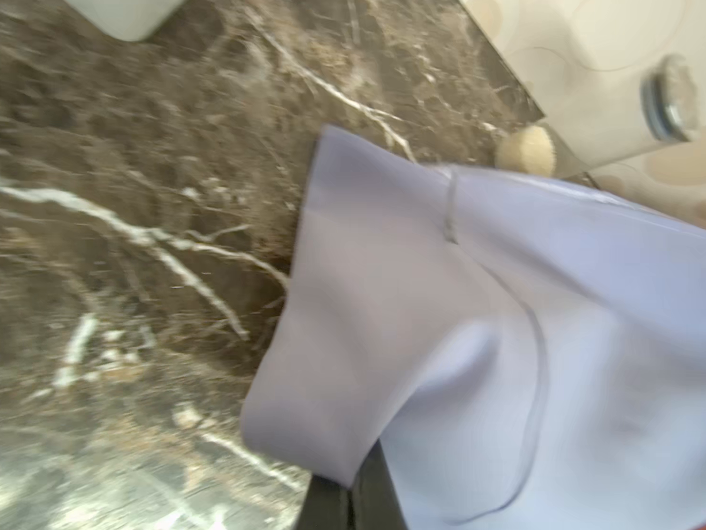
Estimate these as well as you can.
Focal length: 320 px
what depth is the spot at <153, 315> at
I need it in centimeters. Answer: 19.8 centimeters.
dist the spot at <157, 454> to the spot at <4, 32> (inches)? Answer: 9.6 inches.
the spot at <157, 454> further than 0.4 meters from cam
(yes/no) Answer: No.
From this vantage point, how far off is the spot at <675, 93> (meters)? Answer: 0.251 meters.
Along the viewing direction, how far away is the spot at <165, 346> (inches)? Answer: 7.9 inches.
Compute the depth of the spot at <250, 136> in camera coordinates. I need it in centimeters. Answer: 23.7 centimeters.
